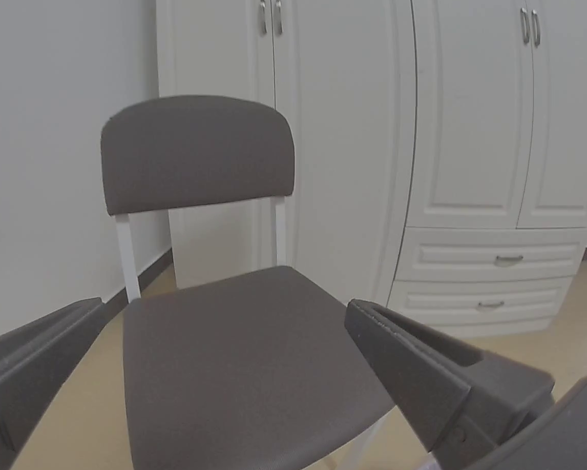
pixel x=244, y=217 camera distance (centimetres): 87
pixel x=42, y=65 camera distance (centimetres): 41
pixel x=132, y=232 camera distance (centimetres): 98
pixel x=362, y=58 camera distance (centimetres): 63
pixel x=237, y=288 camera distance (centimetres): 53
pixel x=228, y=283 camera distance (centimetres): 54
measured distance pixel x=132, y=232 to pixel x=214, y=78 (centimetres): 72
